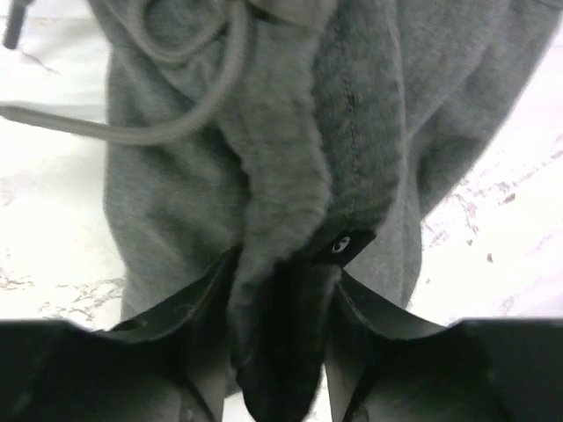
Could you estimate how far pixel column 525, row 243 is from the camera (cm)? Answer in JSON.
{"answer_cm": 32.0}
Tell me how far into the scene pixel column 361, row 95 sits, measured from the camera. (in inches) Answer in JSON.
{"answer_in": 4.8}
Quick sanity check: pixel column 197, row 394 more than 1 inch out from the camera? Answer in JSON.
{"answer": true}
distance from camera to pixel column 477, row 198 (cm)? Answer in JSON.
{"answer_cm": 25.9}
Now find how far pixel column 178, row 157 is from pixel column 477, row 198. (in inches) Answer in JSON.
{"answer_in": 8.9}
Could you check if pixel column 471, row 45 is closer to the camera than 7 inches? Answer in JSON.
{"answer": true}
